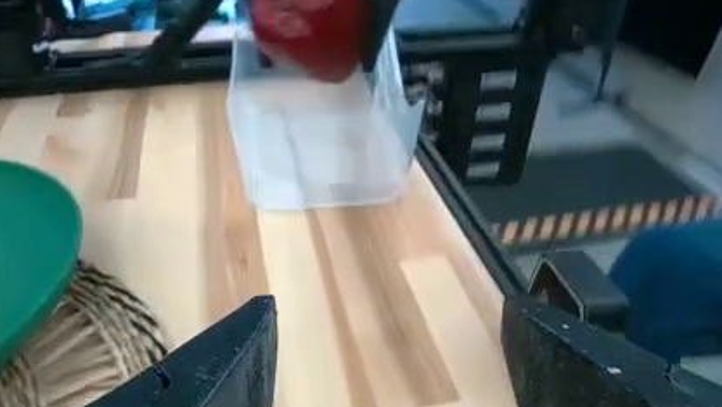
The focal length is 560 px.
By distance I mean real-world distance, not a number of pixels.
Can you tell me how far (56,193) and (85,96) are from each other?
25.7cm

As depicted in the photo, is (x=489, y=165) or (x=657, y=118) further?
(x=657, y=118)

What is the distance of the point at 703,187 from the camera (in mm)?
2092

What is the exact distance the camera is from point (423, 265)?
0.376m

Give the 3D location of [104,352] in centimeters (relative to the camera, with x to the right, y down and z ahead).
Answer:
(-14.2, 8.3, 30.2)

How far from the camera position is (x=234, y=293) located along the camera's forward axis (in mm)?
348

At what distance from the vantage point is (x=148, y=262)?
14.51 inches

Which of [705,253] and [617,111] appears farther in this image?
[617,111]

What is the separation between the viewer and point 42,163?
46.9 cm

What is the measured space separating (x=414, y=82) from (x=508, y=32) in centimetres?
13.8

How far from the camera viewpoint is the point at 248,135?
399mm

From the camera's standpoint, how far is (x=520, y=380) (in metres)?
0.098

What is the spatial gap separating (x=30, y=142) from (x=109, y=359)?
11.52 inches

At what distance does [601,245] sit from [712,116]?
1264mm

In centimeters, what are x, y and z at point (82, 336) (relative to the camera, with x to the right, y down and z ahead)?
(-15.9, 7.6, 31.0)

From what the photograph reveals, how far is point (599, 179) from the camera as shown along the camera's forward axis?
2115 millimetres

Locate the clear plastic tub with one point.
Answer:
(319, 141)
